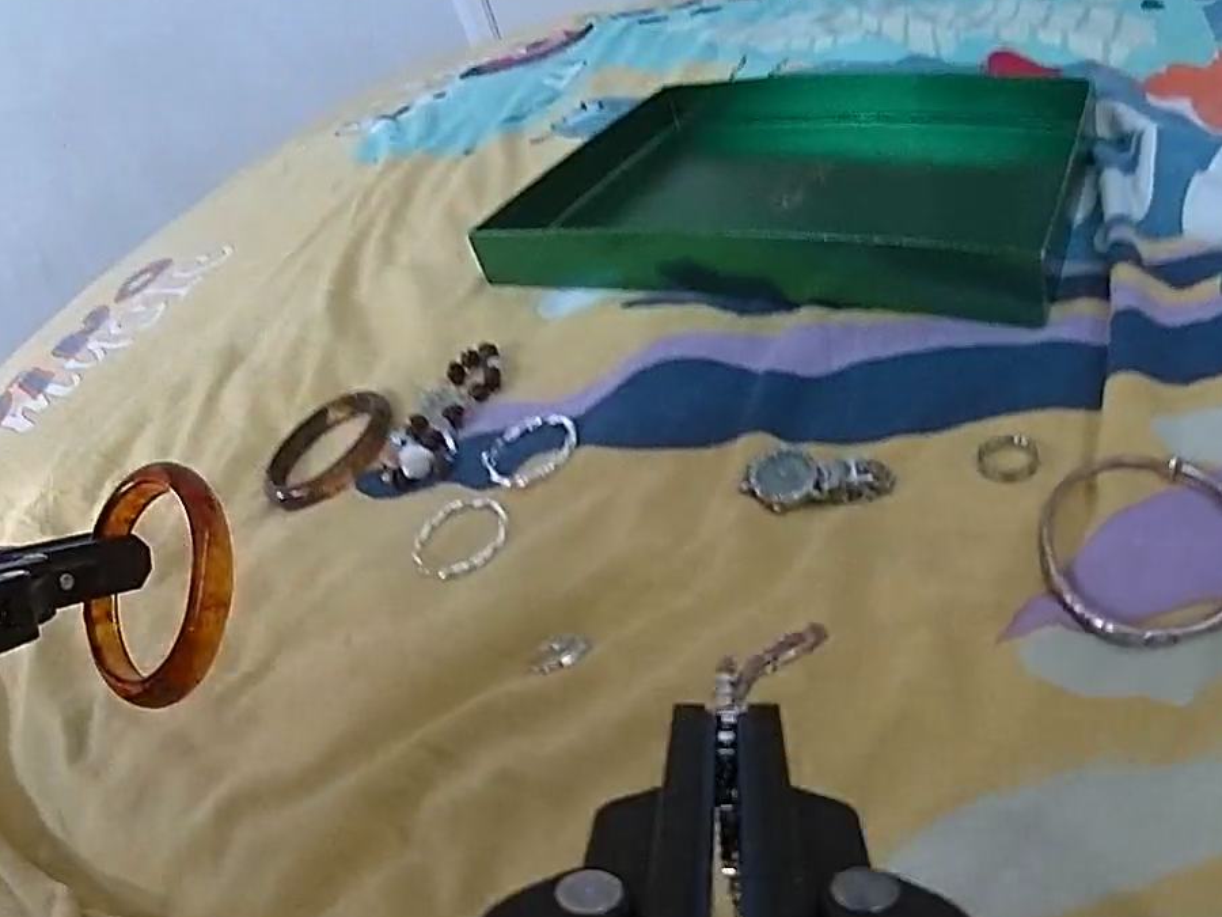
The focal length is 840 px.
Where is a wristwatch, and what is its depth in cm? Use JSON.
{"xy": [778, 481], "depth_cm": 28.7}
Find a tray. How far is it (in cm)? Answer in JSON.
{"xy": [907, 193], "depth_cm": 41.0}
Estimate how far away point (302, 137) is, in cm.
103.7
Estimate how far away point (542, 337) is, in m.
0.394
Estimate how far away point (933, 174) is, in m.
0.421
